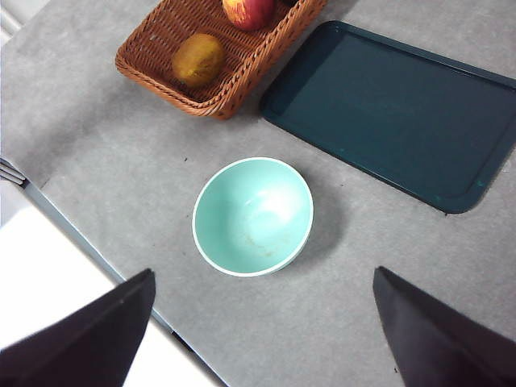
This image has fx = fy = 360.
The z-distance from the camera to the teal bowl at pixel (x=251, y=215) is 403 mm.
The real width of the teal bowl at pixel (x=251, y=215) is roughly 122 mm.
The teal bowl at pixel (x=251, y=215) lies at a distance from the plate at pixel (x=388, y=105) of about 197 mm.
